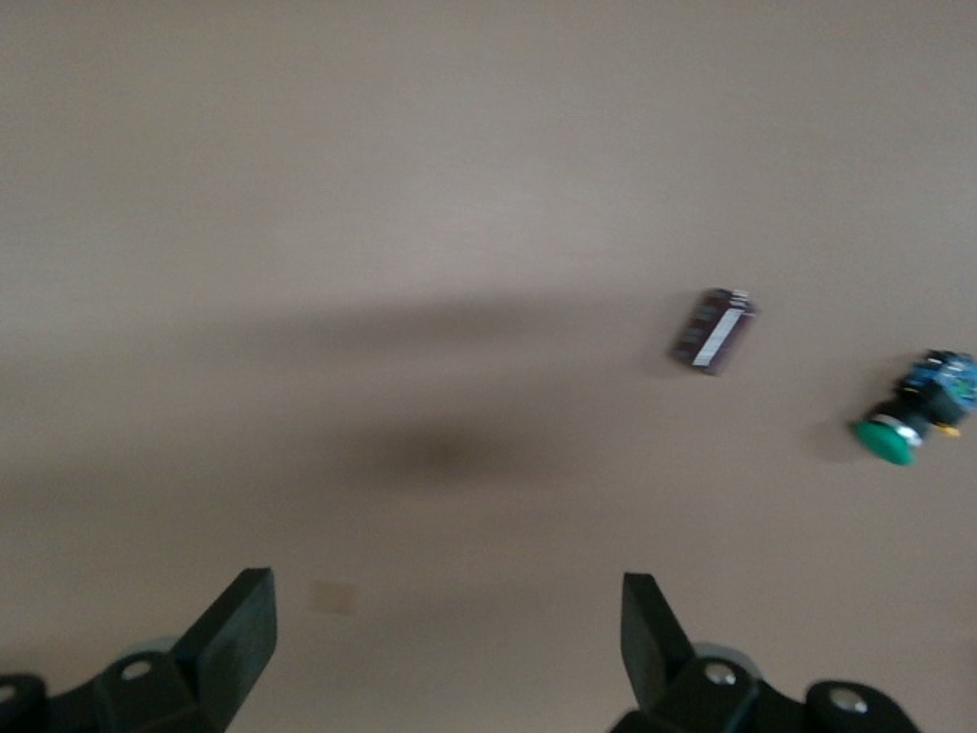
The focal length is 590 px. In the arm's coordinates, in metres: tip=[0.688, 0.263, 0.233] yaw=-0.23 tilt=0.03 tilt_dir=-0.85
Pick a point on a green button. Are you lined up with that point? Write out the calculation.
Green button: at (916, 416)
Spot straight below the gripper: (464, 412)
Gap right in the picture ≈ 0.298 m
Gap up in the picture ≈ -0.004 m
Picture right, in the arm's axes = (cos(yaw), sin(yaw)) = (cos(-0.23), sin(-0.23)) = (0.974, -0.228)
Picture up, in the arm's axes = (-sin(yaw), cos(yaw)) = (0.228, 0.974)
Move = gap right × picture right + gap up × picture up = 0.298 × (0.974, -0.228) + (-0.004) × (0.228, 0.974) = (0.289, -0.072) m
Target = tip + move = (0.688, 0.263) + (0.289, -0.072) = (0.977, 0.191) m
Distance to move = √(0.289² + (-0.072)²) = 0.298 m
Lined up (within 0.02 m)? 0.298 ≥ 0.02, so no
